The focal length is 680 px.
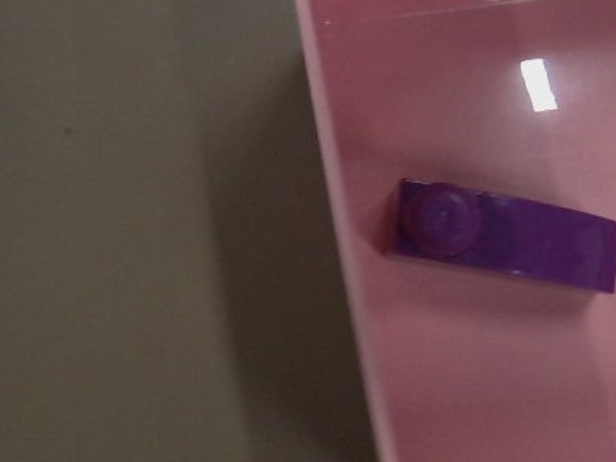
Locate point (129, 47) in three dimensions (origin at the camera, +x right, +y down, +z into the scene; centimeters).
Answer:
(-8.4, -8.7, 31.7)

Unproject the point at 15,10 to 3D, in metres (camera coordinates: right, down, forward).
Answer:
(-0.139, -0.105, 0.318)

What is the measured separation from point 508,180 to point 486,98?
0.04 meters

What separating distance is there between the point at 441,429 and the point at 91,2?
25.3 centimetres

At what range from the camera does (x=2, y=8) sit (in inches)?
12.53

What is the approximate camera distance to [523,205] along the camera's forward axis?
0.893 feet

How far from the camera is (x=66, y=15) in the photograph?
31.9cm

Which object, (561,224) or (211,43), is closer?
(561,224)

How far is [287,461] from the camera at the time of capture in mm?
301

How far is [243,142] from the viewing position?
313 millimetres

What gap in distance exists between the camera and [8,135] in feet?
1.03

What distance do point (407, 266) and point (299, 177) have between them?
0.06m

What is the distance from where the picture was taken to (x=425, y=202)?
0.25 m

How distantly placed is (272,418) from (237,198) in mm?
99

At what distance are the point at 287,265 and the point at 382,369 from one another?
0.06 metres

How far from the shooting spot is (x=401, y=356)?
30.2cm

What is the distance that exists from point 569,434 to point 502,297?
2.56 inches

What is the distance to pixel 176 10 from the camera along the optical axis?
31.9cm

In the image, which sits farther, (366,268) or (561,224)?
(366,268)

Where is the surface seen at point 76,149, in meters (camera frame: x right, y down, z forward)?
(-0.107, -0.038, 0.313)
